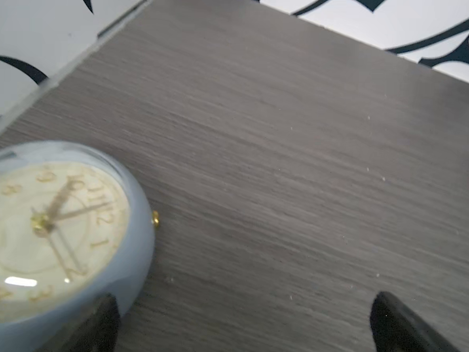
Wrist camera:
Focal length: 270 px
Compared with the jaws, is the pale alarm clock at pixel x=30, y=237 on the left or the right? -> left
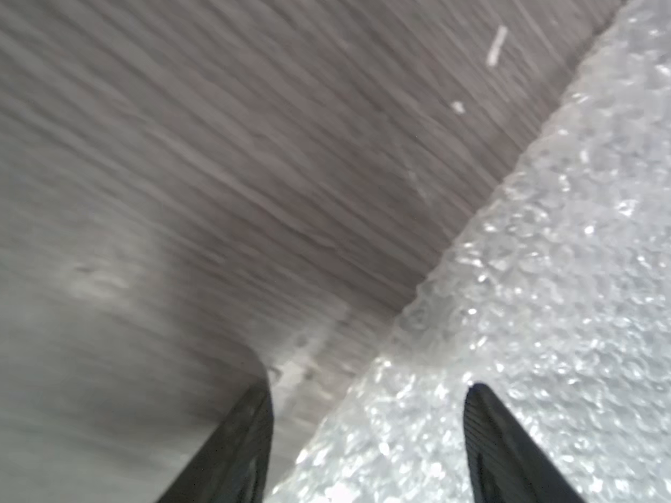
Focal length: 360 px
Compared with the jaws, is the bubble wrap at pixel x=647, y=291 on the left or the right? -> right
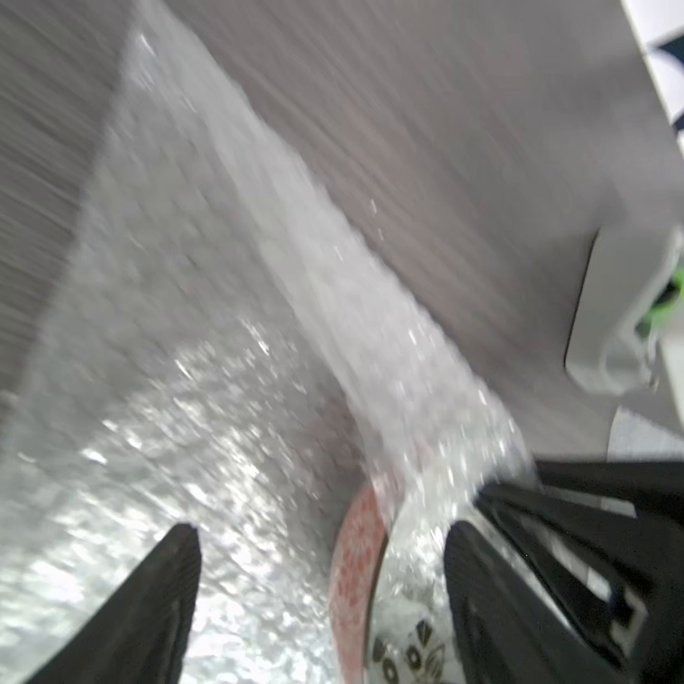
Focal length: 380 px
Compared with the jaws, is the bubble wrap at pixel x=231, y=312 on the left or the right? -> left
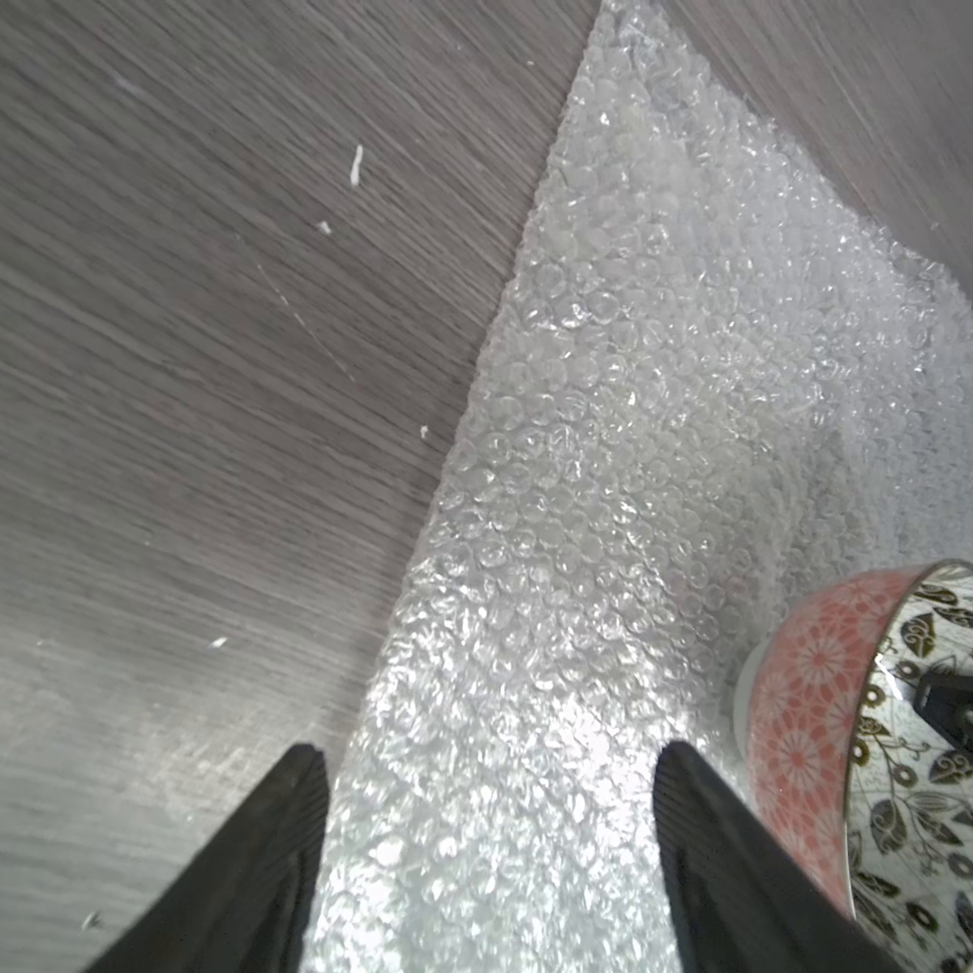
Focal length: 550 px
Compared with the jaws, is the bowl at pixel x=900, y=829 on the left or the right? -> right
